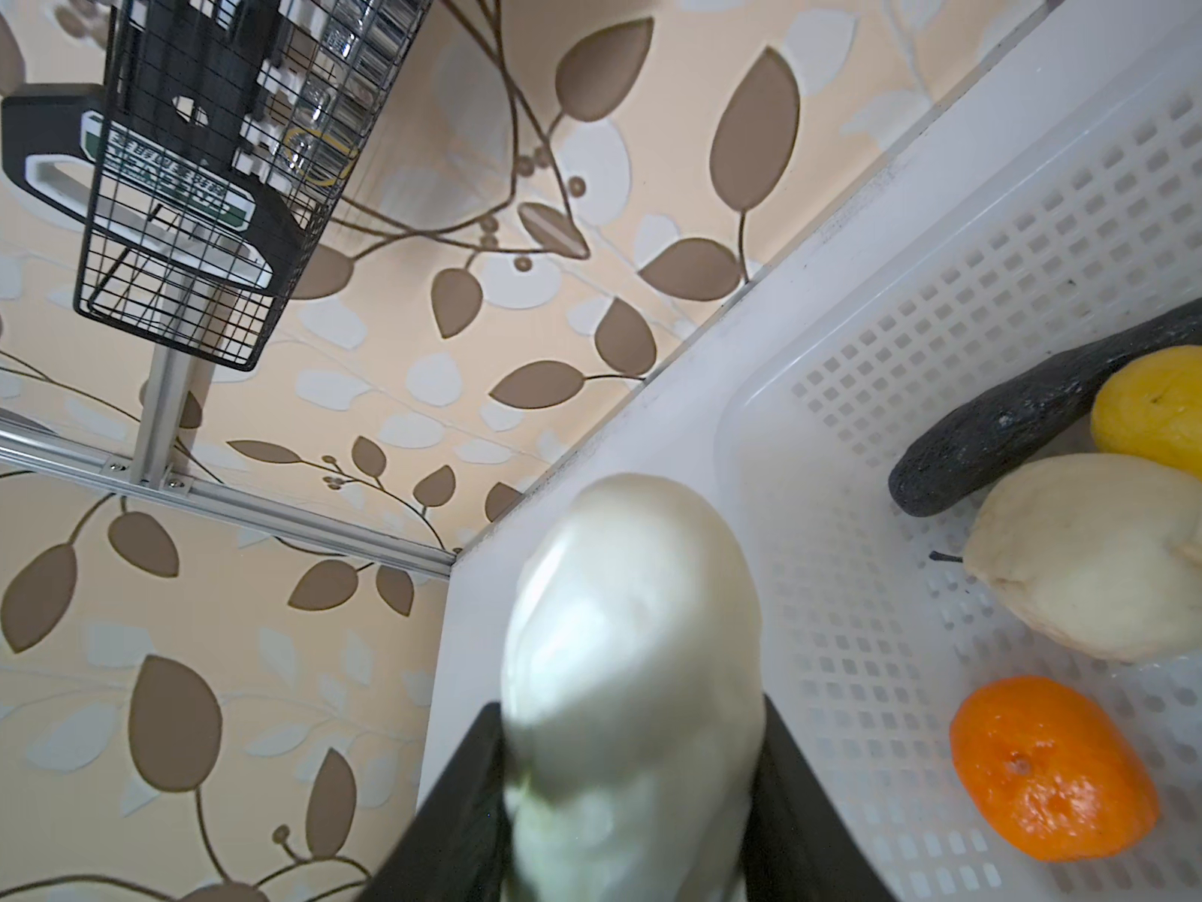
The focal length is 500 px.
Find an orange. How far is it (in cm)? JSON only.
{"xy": [1047, 765], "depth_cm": 18.0}
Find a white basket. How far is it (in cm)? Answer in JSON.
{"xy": [1162, 204], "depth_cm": 20.5}
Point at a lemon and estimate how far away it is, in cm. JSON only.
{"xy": [1197, 408], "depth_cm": 17.9}
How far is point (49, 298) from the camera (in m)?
0.490
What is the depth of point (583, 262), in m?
0.497
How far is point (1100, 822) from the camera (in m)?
0.169
